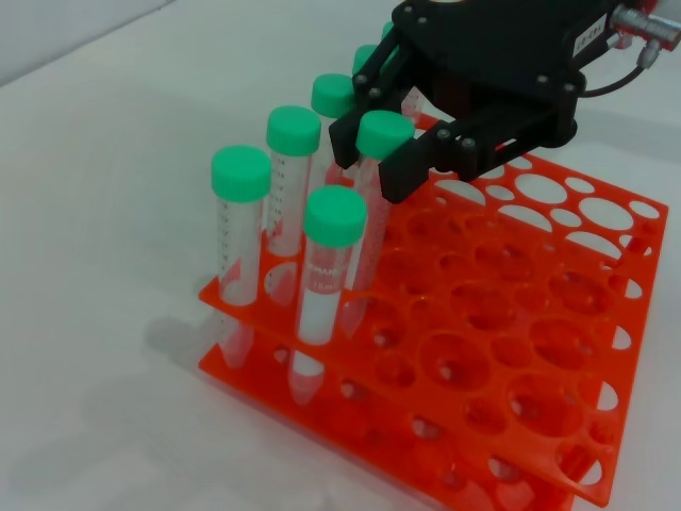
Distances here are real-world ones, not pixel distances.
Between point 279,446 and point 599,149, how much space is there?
364 millimetres

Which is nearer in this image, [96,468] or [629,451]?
[96,468]

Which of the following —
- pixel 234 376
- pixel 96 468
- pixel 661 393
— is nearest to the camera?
pixel 96 468

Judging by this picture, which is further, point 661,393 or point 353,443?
point 661,393

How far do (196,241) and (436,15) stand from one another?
176 millimetres

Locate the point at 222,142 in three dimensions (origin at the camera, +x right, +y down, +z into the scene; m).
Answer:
(-0.073, -0.077, 0.430)

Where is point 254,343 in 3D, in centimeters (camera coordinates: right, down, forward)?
(-3.6, 3.9, 29.6)

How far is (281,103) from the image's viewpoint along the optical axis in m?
0.479

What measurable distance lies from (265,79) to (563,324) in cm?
31.5

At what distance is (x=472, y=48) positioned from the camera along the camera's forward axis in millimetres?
240

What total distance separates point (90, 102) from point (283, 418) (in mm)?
276

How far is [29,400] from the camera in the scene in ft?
0.880

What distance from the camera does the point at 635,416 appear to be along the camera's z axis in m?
0.313

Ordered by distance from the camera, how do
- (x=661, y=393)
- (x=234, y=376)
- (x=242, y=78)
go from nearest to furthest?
(x=234, y=376), (x=661, y=393), (x=242, y=78)

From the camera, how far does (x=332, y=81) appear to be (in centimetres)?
27.1

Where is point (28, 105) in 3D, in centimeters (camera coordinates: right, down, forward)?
(-19.8, -9.9, 42.6)

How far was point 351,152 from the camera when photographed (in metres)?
0.253

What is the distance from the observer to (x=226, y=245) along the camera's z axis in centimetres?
23.7

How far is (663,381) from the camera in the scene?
33.3 centimetres

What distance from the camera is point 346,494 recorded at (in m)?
0.259

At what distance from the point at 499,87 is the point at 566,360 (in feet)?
0.405

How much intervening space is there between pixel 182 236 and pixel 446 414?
186 mm

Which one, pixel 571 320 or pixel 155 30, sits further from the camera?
pixel 155 30
